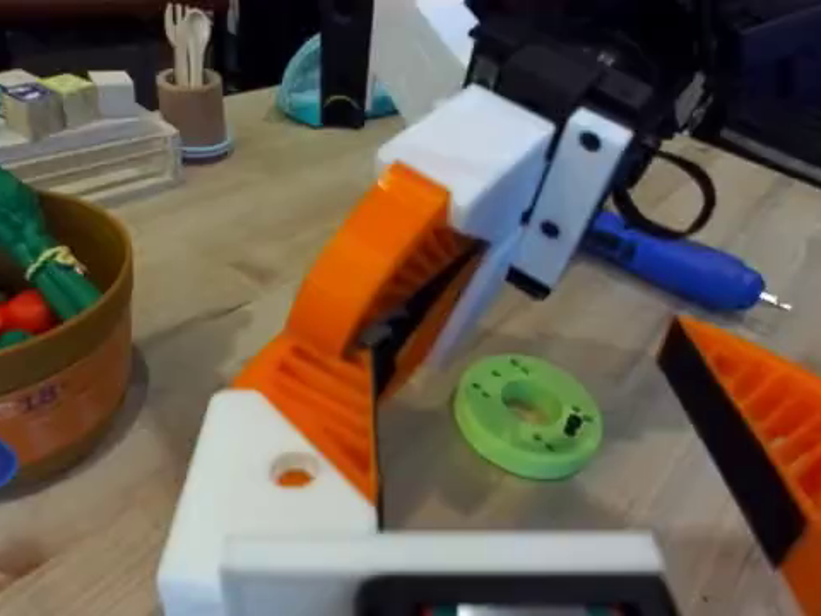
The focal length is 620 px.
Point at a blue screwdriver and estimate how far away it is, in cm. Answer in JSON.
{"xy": [688, 267], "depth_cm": 51.3}
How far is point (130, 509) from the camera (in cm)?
30.5
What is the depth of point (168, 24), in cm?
57.5
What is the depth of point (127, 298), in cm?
29.9
